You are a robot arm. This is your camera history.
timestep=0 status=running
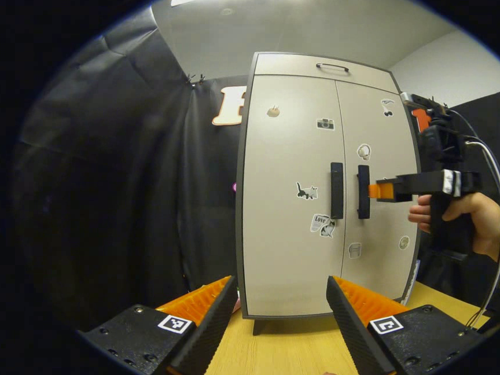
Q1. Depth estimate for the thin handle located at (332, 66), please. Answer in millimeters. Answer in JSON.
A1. {"answer_mm": 440}

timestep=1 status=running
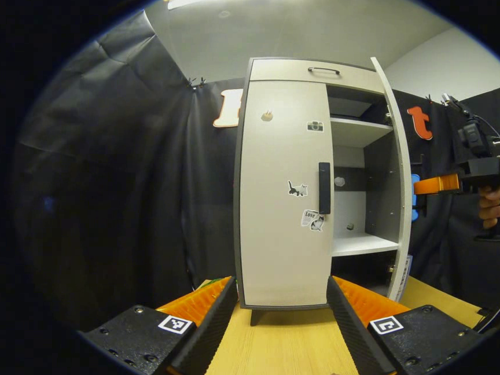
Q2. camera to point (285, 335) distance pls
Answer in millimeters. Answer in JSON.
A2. {"answer_mm": 397}

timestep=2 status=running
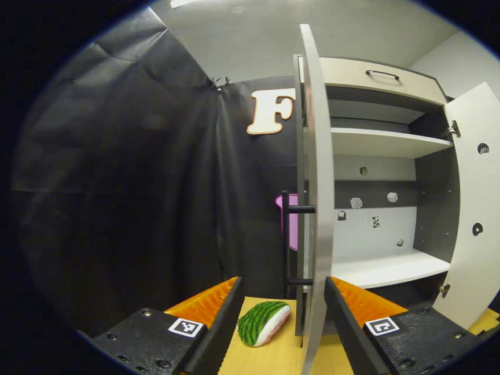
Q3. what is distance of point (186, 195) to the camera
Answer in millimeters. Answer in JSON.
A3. {"answer_mm": 351}

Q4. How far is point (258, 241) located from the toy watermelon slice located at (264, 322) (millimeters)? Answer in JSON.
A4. {"answer_mm": 211}

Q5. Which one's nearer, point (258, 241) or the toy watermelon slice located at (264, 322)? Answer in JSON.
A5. {"answer": "toy watermelon slice located at (264, 322)"}

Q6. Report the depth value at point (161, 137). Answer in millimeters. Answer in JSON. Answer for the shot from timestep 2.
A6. {"answer_mm": 283}

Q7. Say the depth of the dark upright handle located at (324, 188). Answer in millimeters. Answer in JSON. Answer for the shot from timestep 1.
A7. {"answer_mm": 408}

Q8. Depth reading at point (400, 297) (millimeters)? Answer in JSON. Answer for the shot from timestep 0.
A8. {"answer_mm": 337}

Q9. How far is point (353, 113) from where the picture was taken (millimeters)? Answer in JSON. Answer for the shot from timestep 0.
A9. {"answer_mm": 408}

